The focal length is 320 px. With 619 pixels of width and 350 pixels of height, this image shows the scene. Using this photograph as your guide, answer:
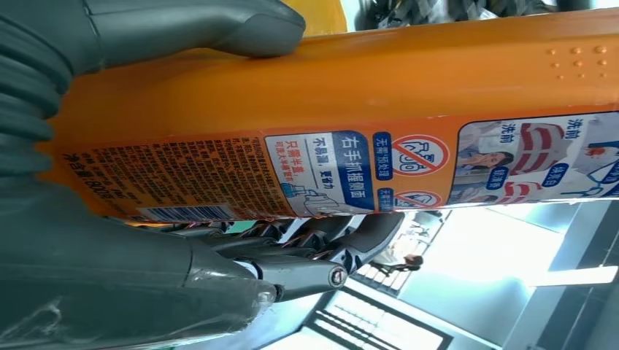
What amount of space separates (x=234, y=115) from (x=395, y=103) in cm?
4.7

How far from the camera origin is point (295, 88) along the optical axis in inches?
3.58

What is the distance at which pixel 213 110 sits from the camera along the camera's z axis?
95mm

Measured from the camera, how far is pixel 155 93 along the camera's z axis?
0.097 meters

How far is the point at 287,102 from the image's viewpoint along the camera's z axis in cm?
9.2

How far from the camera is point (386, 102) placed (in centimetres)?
9.0

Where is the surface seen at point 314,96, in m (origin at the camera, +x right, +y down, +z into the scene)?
(0.002, -0.024, 0.090)

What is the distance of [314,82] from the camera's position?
9.0 cm

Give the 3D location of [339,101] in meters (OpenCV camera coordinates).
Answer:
(0.009, -0.022, 0.090)

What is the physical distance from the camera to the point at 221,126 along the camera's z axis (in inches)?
3.75

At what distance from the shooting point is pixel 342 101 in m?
0.089

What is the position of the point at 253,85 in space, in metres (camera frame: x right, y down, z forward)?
(-0.016, -0.028, 0.093)

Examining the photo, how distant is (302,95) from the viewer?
91mm
